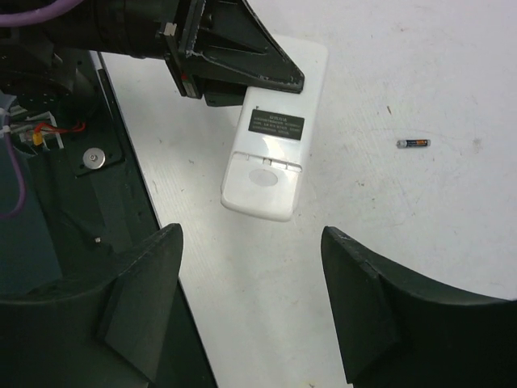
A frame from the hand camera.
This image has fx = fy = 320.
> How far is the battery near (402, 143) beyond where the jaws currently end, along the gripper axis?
0.243 m
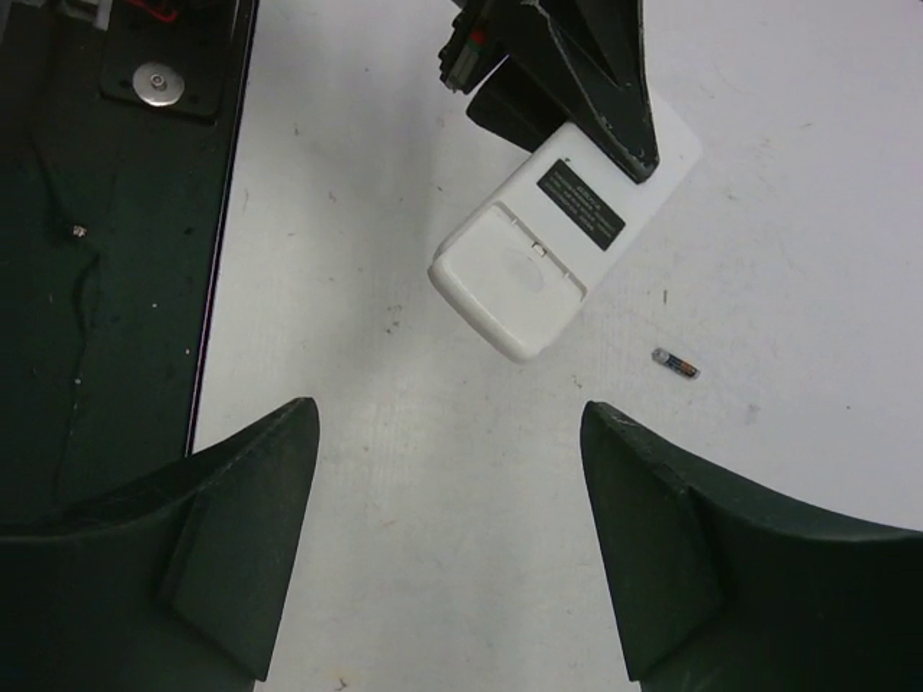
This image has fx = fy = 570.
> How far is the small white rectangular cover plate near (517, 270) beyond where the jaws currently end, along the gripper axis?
0.073 m
